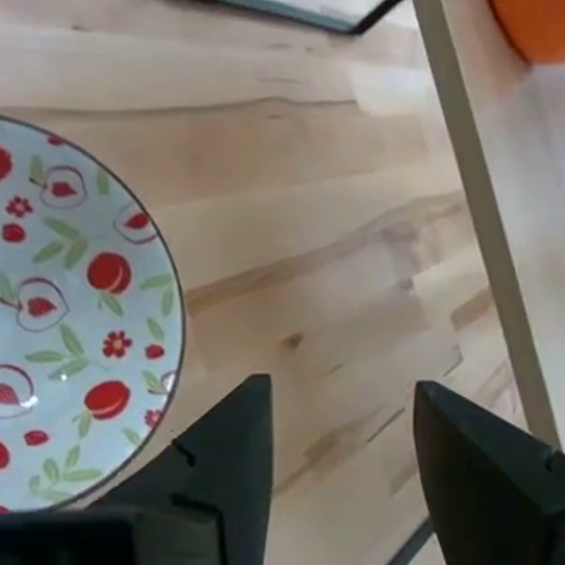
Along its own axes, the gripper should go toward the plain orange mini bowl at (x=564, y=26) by 106 millimetres to the right and 89 millimetres up.
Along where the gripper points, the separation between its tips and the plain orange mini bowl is 176 millimetres.
